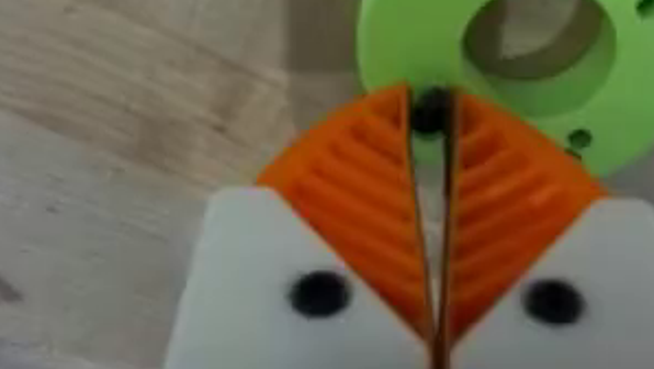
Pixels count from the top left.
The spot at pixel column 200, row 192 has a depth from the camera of 25.0cm.
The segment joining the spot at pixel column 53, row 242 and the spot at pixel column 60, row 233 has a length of 0.4cm.
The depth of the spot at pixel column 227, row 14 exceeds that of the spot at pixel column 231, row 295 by 6.0cm.
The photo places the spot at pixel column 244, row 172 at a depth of 24.4cm.
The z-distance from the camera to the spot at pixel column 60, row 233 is 26.5cm.
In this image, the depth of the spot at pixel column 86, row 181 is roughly 25.1cm.
